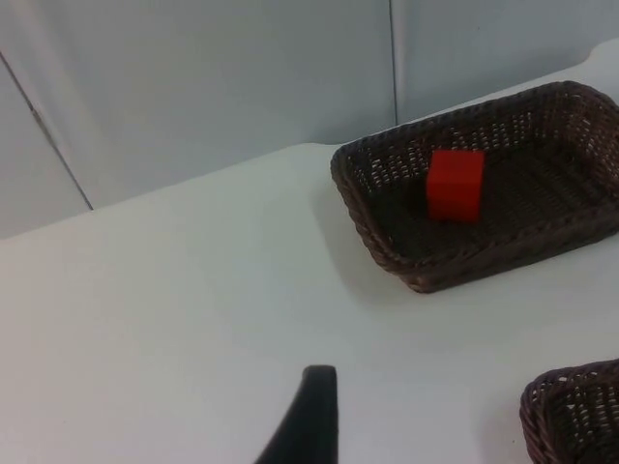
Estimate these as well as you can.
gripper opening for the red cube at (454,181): 4.8 cm
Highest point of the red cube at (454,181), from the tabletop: 7.2 cm
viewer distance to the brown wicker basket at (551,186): 60.6 cm
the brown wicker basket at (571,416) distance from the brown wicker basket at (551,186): 26.3 cm
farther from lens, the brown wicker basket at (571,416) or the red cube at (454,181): The red cube
